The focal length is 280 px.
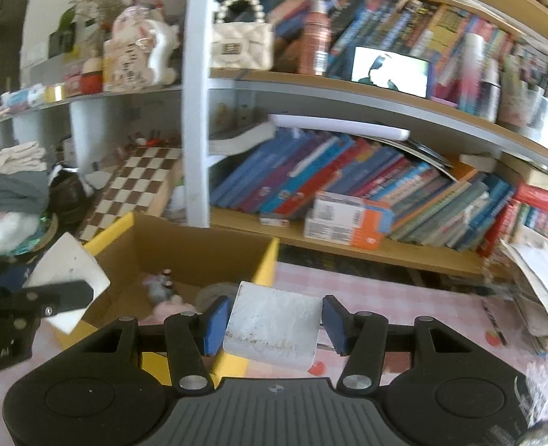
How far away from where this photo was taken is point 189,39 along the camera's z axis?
1.205 feet

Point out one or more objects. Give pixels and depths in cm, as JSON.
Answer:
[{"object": "cardboard box", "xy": [194, 247], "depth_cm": 38.9}, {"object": "quilted handbag", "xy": [242, 46], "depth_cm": 38.0}]

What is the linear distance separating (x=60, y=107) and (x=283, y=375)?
114.2cm

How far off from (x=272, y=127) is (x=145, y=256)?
0.998ft

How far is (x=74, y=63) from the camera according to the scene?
48.5 centimetres

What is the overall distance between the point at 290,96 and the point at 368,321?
0.65 m

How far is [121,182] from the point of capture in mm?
505

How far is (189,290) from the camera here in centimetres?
41.5

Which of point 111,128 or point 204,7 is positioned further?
point 111,128

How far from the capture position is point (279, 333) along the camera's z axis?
11.6 cm

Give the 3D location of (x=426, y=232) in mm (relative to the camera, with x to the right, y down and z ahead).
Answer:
(314, 17, 514)

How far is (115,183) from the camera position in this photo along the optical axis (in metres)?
0.51

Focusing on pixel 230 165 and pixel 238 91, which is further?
pixel 238 91

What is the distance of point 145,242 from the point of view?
40.9cm

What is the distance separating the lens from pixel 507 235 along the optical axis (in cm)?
46.1

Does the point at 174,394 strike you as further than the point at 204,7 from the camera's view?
No

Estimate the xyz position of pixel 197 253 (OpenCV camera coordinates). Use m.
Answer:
(-0.111, 0.043, 0.391)

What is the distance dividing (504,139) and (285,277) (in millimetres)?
541
